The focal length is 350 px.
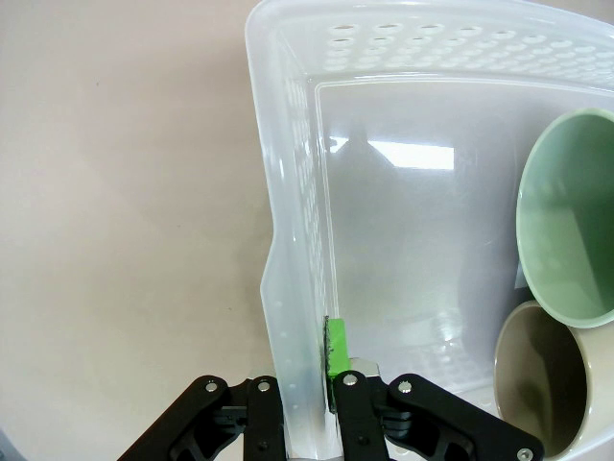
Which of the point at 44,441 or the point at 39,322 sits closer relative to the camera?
the point at 39,322

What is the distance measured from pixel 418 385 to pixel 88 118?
19.6 cm

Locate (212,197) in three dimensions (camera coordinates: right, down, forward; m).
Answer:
(-0.046, -0.019, 0.167)

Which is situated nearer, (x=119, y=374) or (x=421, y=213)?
(x=421, y=213)

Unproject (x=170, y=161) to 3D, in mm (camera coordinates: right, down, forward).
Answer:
(-68, -37, 162)

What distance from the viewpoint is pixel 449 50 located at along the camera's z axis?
0.111 m

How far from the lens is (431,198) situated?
0.162 meters

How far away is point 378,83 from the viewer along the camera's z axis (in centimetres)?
14.0

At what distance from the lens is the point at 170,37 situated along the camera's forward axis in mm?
141

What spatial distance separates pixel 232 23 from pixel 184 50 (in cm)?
2.6

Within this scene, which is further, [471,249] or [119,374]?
[119,374]

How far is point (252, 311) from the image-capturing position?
186mm

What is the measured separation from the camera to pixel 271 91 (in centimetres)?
8.9

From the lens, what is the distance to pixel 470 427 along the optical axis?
0.240 feet

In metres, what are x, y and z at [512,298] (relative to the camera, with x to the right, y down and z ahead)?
(0.121, 0.037, 0.177)

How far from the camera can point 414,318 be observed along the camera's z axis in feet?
0.600

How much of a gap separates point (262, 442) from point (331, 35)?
119mm

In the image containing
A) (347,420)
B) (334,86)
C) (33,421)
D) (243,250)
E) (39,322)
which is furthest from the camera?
(33,421)

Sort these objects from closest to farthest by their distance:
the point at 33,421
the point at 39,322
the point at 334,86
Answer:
1. the point at 334,86
2. the point at 39,322
3. the point at 33,421

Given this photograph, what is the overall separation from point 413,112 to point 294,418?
131mm

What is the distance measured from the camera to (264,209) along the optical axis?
0.167 meters

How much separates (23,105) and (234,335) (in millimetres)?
197

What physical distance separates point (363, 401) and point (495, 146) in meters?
0.133
